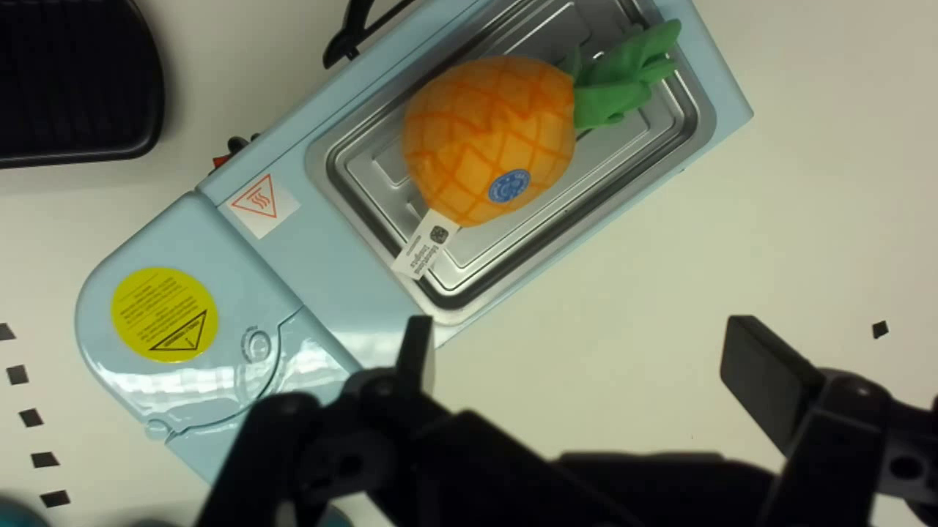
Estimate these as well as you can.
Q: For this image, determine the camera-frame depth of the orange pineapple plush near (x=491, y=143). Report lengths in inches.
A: 10.2 inches.
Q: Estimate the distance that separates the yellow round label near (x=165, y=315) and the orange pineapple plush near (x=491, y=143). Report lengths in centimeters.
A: 23.6 centimeters.
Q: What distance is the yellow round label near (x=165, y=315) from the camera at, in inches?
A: 13.3 inches.
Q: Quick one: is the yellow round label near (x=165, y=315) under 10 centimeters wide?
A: Yes.
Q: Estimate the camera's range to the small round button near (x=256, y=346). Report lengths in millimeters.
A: 348 millimeters.
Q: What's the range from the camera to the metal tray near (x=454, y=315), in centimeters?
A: 35.9 centimeters.
